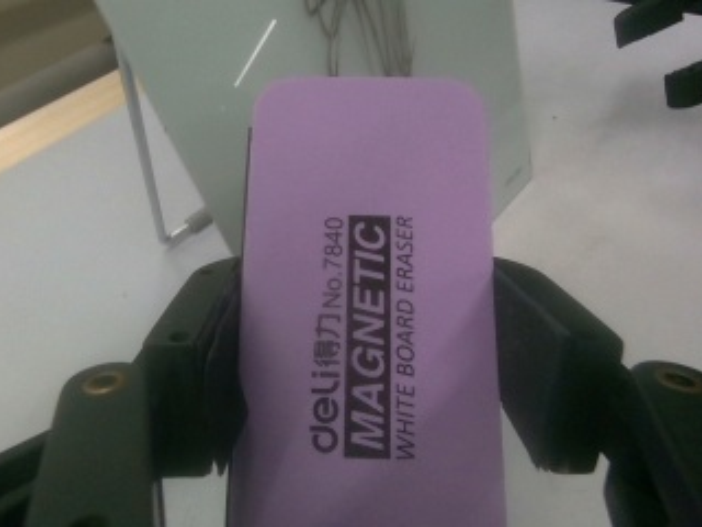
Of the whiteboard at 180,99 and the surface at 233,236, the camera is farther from the surface at 233,236.
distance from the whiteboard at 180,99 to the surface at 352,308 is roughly 104 millimetres
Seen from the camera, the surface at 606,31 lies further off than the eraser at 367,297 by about 388 millimetres.
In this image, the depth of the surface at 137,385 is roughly 62 millimetres.
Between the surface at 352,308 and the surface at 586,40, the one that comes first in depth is the surface at 352,308.
